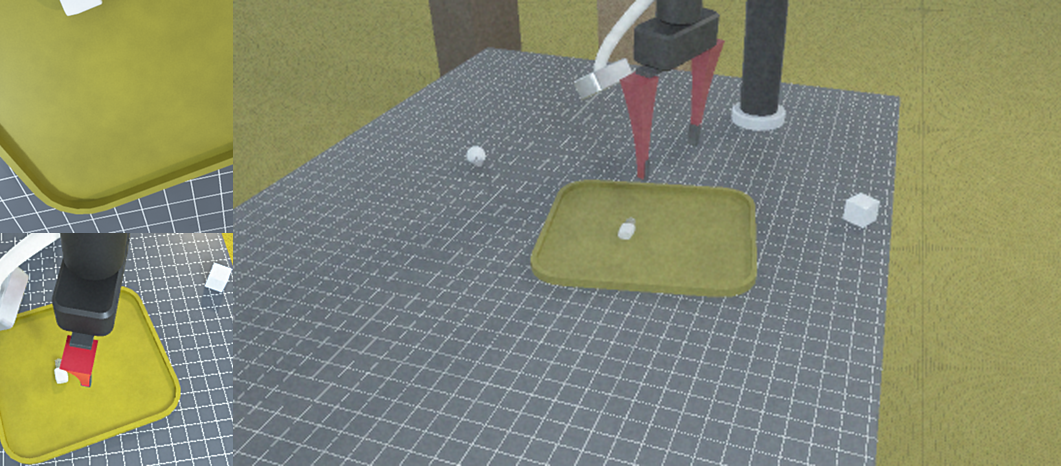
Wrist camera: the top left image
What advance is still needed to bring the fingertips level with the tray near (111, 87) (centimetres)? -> roughly 11.9 cm
